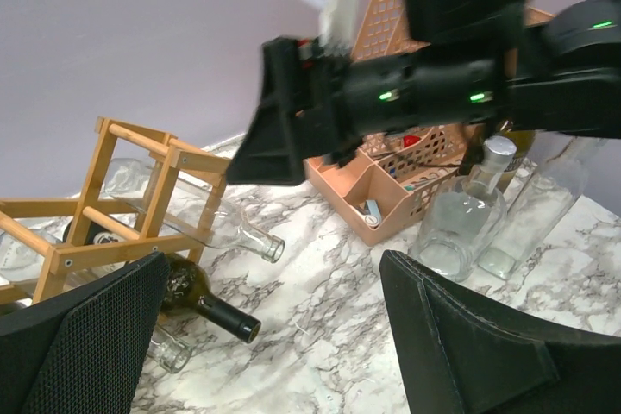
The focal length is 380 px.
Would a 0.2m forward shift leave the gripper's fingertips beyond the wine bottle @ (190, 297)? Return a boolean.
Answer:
True
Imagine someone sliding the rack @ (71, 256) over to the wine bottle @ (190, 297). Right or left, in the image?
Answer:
Right.
